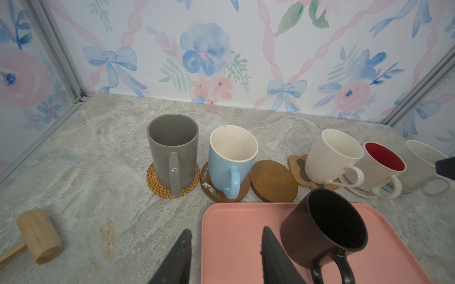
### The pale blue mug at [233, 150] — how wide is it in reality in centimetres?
Best guess: 7.2 centimetres.

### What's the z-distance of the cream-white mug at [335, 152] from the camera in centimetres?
About 30.5 centimetres from the camera.

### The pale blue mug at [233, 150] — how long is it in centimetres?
Probably 11.8 centimetres.

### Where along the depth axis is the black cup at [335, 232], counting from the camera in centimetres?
Around 25.6 centimetres.

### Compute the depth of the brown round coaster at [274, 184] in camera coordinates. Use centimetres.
The camera is 35.2 centimetres from the brown round coaster at [274, 184].

